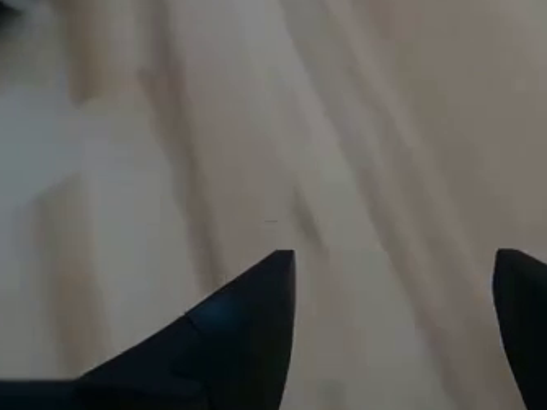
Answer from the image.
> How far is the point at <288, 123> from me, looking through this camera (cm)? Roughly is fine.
20 centimeters
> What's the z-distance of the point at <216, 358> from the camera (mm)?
65 millimeters
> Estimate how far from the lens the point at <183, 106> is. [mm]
226 millimeters
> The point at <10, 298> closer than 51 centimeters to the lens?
Yes
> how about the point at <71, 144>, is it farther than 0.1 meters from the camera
Yes
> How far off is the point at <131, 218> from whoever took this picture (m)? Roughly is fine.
0.22 meters
